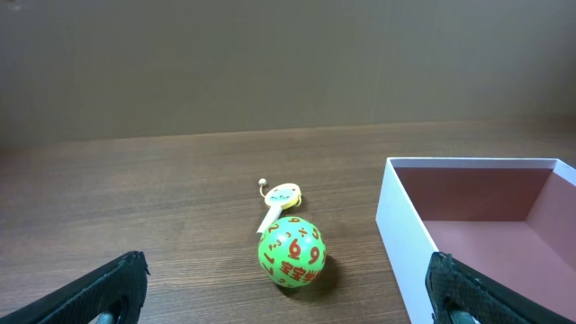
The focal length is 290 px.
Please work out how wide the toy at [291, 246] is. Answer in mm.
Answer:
Roughly 61 mm.
